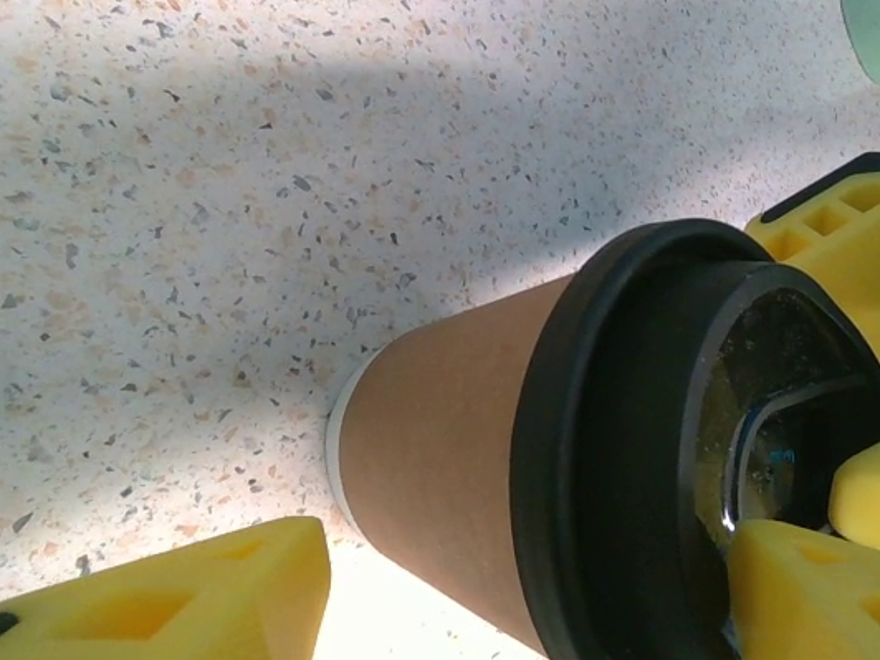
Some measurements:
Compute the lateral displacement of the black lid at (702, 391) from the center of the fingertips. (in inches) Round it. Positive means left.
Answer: -1
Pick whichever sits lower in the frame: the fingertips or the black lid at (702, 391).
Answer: the fingertips
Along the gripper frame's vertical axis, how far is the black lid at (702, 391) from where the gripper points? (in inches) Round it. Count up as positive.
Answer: 1
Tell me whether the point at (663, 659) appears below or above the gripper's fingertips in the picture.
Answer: below
